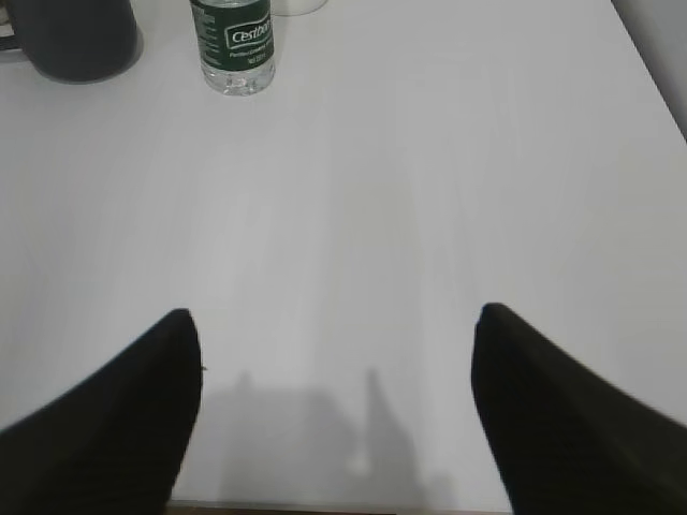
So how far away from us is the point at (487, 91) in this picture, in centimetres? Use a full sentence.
Measured from the camera, the point at (487, 91) is 42.8 cm away.

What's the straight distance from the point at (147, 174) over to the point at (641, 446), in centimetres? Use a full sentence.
The distance of the point at (147, 174) from the point at (641, 446) is about 34.8 cm.

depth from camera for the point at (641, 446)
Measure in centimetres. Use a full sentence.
The camera is separated from the point at (641, 446) by 6.7 cm.

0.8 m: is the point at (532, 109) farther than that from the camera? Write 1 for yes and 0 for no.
0

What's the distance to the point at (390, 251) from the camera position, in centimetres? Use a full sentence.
In camera coordinates, the point at (390, 251) has a depth of 33.4 cm.

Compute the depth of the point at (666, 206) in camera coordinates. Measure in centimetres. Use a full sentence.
The z-distance from the camera to the point at (666, 206) is 36.5 cm.

